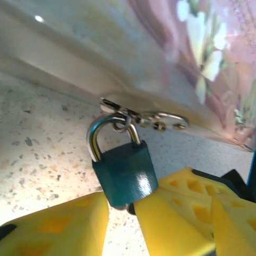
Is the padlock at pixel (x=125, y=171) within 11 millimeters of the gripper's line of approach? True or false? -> false
